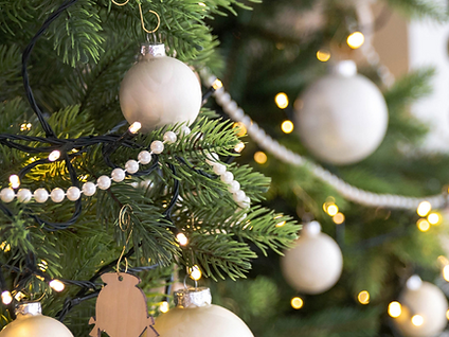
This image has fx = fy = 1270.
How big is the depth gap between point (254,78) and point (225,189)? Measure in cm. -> Roughly 44.1 cm
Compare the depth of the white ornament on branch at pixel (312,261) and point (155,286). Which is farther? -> The white ornament on branch at pixel (312,261)
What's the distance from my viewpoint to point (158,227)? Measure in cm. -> Roughly 84.3 cm
